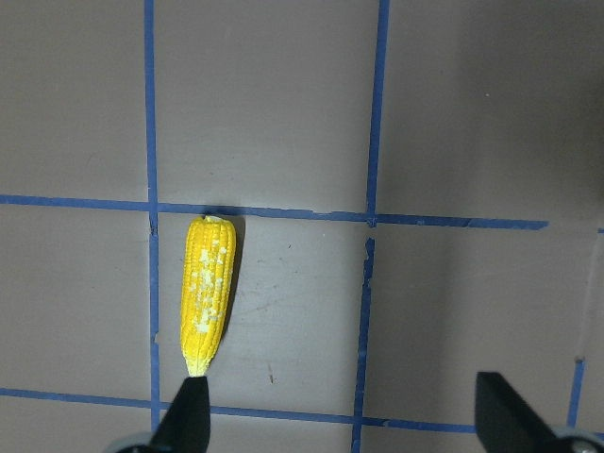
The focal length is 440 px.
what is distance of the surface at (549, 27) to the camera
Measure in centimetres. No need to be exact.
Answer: 43 centimetres.
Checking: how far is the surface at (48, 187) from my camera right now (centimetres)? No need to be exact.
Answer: 49 centimetres.
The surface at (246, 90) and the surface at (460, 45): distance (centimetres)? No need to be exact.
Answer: 22 centimetres.
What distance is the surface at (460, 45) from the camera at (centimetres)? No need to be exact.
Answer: 44 centimetres.
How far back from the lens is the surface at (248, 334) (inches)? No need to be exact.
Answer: 20 inches.
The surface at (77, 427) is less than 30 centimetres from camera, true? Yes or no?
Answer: No.
